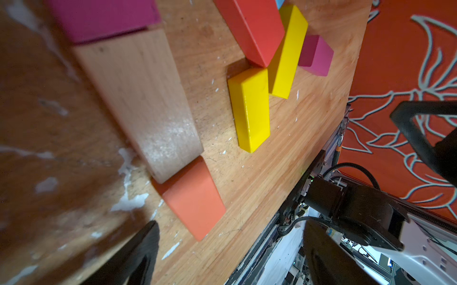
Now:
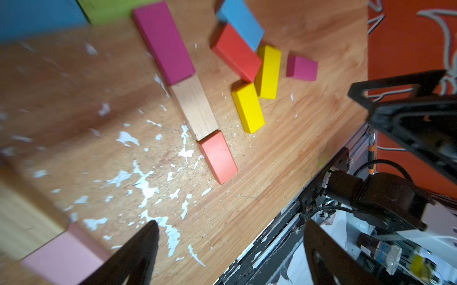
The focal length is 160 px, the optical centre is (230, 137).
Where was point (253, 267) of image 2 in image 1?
out of view
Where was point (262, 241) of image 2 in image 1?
[238, 269]
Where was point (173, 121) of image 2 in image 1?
[94, 142]
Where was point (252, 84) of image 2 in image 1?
[265, 71]
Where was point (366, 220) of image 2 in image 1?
[344, 233]
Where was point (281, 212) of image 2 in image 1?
[262, 232]
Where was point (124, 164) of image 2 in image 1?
out of view
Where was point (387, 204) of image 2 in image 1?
[371, 223]
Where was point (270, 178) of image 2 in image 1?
[258, 200]
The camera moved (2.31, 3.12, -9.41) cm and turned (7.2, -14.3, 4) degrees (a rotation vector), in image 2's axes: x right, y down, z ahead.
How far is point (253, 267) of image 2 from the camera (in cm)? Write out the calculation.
Same point in image 1: out of view, so can't triangulate
Depth by eye ≈ 29.7 cm
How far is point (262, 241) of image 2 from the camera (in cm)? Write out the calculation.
Same point in image 1: (238, 269)
Lens distortion: small, but non-square pixels can throw off triangulation
Depth by eye ≈ 29.7 cm
